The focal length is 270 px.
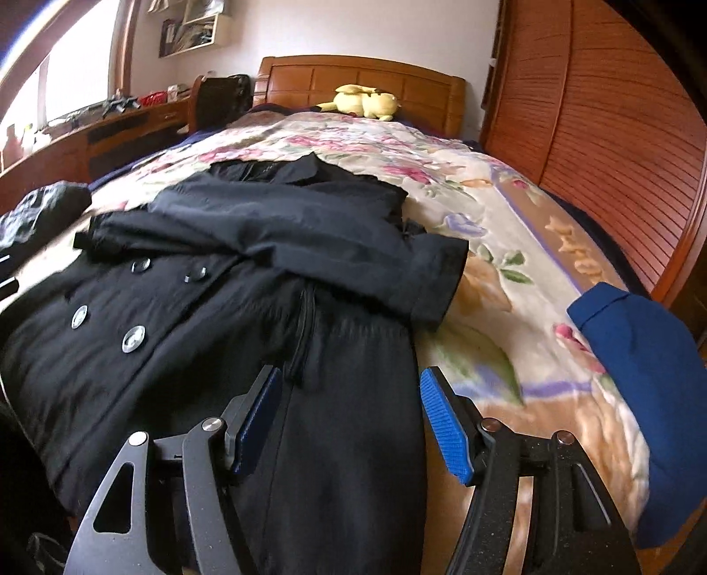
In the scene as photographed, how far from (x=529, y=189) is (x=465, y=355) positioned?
57.2 cm

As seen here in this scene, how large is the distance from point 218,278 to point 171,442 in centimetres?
17.7

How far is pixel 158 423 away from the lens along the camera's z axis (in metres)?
0.12

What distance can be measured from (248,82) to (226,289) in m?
1.88

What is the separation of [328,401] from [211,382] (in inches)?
2.98

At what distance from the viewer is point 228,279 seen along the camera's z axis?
0.22 meters

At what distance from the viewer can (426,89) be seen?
1292mm

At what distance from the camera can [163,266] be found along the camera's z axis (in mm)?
225

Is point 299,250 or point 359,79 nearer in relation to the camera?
point 299,250

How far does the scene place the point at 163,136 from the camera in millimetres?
1165

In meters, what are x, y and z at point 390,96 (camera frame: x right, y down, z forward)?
(0.205, -1.122, 1.184)

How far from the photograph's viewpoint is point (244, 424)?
0.239 feet

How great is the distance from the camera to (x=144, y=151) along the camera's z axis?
109.1 centimetres

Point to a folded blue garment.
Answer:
(645, 381)

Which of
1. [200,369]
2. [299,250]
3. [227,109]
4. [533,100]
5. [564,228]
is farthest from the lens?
[227,109]

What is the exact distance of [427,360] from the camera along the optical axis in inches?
7.36

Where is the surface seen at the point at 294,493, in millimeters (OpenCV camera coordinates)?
(-30, 98, 110)

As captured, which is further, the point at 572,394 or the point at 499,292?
the point at 499,292
